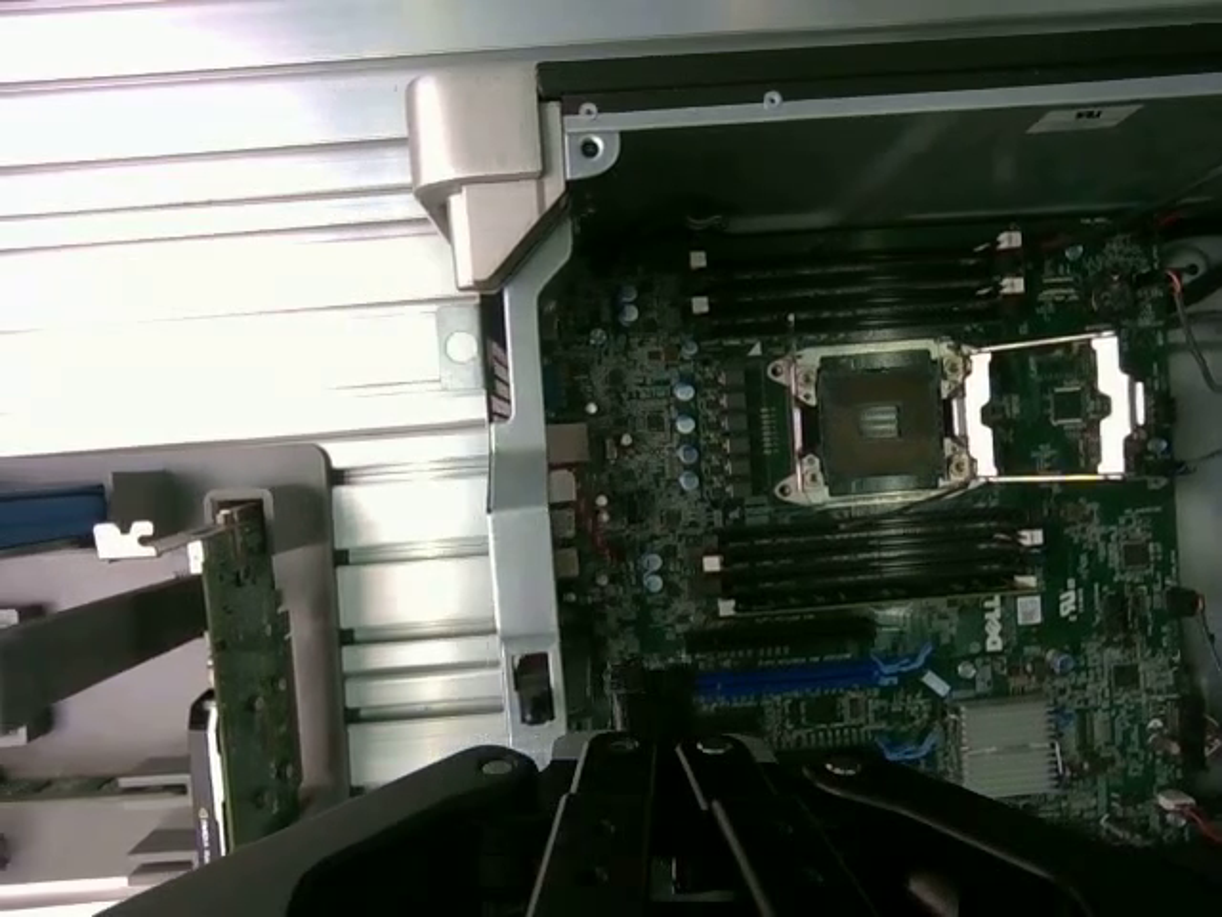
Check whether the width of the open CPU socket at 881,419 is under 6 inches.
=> Yes
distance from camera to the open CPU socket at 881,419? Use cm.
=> Estimated at 35.0 centimeters.
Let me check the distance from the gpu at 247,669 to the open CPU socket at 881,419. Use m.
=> Roughly 0.297 meters in a straight line.
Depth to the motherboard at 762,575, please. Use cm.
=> About 34.8 centimeters from the camera.
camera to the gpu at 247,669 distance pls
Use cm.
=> Maybe 30.5 centimeters.
